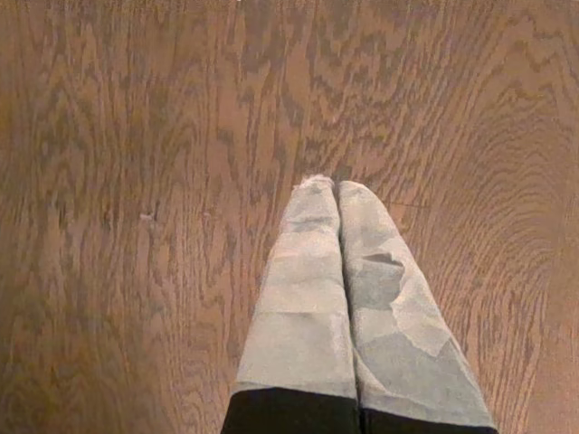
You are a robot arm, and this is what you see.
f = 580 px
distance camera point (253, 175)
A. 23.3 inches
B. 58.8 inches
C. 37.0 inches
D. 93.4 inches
A. 23.3 inches
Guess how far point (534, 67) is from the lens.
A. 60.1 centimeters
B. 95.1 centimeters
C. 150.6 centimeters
A. 60.1 centimeters
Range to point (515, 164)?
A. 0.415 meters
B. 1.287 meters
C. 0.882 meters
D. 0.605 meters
D. 0.605 meters
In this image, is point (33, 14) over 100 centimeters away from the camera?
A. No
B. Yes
A. No
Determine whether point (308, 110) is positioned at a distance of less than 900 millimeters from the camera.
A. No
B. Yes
B. Yes
